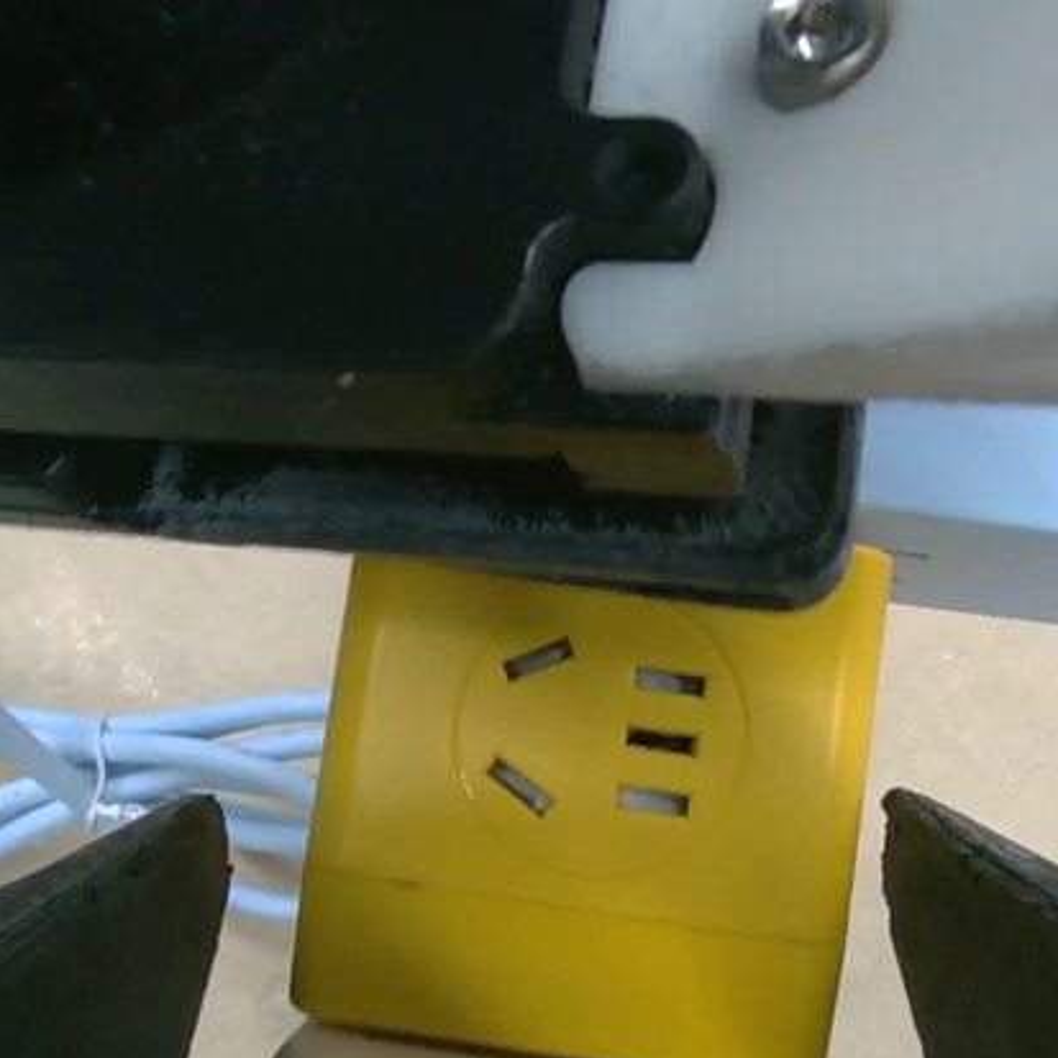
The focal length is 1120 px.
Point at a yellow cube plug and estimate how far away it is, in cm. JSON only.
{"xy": [582, 851], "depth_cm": 11.4}
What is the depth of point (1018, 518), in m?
0.121
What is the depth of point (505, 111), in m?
0.049
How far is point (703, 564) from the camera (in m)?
0.066
